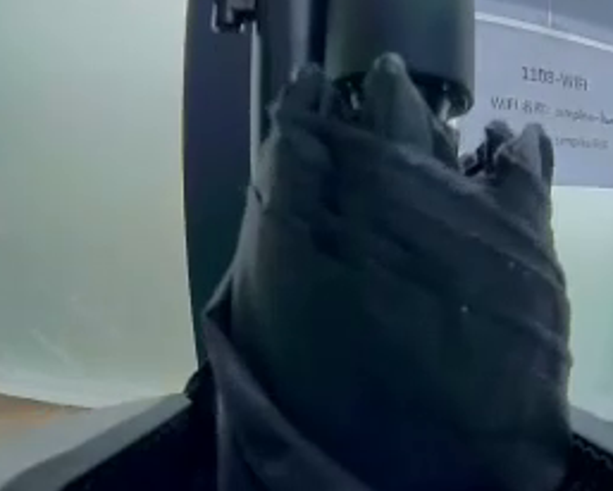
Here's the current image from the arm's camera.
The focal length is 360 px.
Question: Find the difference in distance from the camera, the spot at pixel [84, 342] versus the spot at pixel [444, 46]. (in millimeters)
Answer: Roughly 362 mm.

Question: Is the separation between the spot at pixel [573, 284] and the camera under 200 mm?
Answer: No

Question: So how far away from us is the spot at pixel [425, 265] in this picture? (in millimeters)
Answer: The camera is 62 mm from the spot at pixel [425, 265].

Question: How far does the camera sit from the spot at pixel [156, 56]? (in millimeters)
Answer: It's 350 mm away.

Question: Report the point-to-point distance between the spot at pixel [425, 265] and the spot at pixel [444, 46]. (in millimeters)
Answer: The distance is about 56 mm.

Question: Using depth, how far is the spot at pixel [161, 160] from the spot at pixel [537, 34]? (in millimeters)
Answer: Somewhere around 486 mm.

